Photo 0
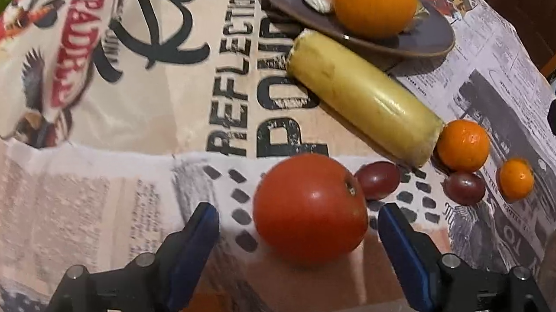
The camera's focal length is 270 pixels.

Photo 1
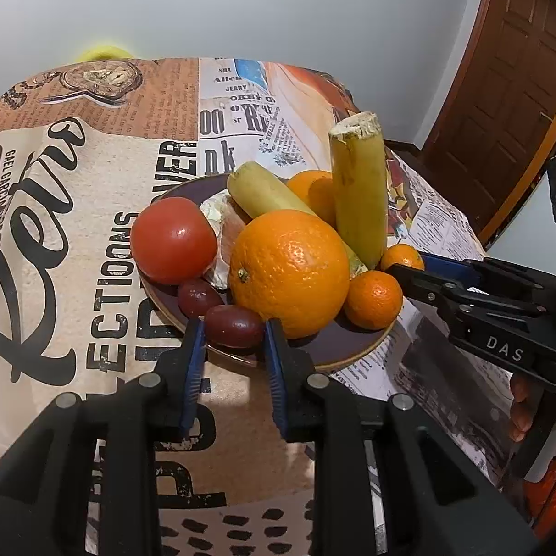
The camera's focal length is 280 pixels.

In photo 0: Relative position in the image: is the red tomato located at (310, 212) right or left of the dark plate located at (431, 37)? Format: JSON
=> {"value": "left"}
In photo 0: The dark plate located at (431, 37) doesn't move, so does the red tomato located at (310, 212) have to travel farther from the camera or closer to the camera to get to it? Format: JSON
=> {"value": "farther"}
